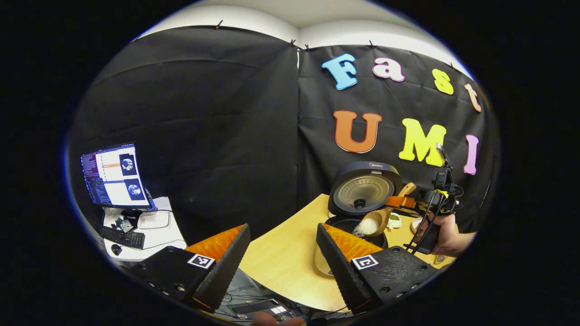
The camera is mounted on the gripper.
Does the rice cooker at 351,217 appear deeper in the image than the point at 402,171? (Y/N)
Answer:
N
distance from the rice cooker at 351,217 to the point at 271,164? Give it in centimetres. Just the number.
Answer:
60.8
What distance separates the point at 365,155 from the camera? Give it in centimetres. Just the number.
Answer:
80.3
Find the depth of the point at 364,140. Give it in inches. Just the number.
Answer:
31.3
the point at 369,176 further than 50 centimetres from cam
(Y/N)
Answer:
N
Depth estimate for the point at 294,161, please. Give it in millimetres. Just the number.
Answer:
1024
